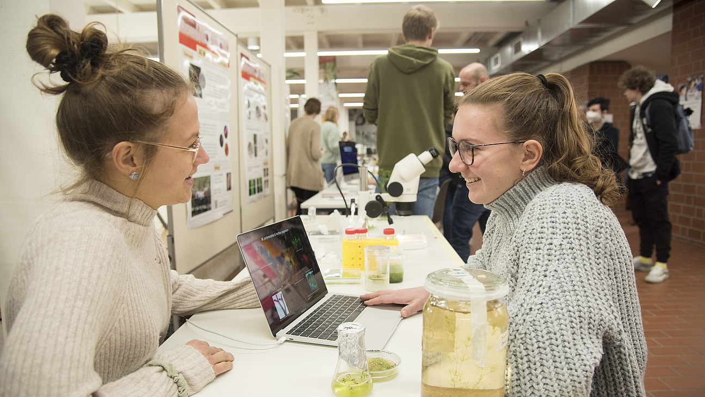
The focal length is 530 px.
1. Estimate the physical length of the open laptop seen at x=304, y=288 from the picture. Report lengths in cm. Tell me briefly.
35.7 cm.
2. Distance of the white laptop charging cable seen at x=245, y=342 relative to the open laptop seen at x=304, y=288? Report lengths in cm. Answer in a sentence.
The distance is about 18.6 cm.
3. Need the black-framed eyeglasses seen at x=469, y=149's length. Report lengths in cm. Answer in a sentence.
I'd guess 14.0 cm.
